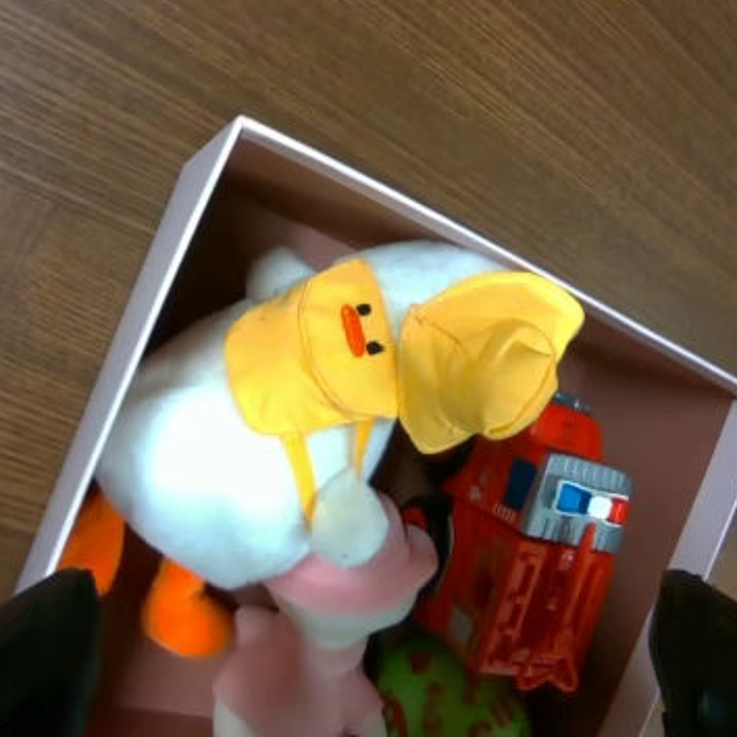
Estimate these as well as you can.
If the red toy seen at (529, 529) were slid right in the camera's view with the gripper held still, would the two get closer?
no
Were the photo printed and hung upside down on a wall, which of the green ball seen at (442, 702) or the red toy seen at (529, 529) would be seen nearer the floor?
the red toy
